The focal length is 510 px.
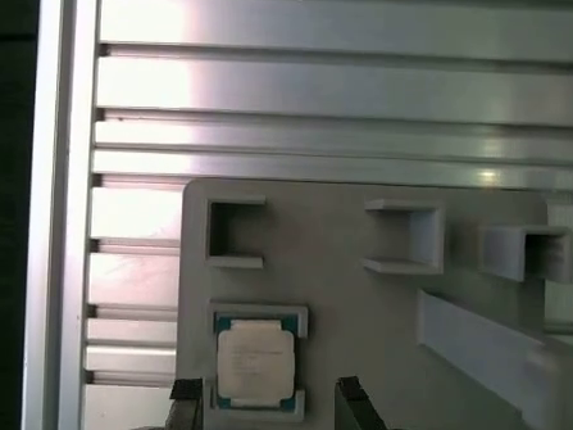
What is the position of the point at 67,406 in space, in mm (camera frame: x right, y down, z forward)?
(-133, 116, 300)

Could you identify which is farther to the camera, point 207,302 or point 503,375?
point 207,302

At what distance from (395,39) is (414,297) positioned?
15.7 centimetres

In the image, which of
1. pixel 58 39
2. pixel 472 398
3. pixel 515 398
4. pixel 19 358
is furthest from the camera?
pixel 19 358

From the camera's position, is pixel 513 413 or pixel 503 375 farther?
pixel 513 413

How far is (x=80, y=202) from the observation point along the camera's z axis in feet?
0.982

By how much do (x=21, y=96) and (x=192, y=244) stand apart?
1.007 m

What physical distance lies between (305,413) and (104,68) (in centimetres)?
24.1

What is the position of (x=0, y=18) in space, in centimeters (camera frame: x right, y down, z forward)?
(-65.3, -45.0, 108.9)

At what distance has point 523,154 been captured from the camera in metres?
0.324

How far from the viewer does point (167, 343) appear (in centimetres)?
30.6

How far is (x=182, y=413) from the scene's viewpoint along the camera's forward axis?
0.428ft

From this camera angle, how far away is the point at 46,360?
299 mm

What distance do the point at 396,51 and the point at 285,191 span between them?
11.0 cm

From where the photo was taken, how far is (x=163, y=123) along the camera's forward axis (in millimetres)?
305

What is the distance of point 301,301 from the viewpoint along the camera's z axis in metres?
0.306

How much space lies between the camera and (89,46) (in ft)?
0.977

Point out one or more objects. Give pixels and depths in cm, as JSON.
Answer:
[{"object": "cpu", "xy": [257, 358], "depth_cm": 28.8}]
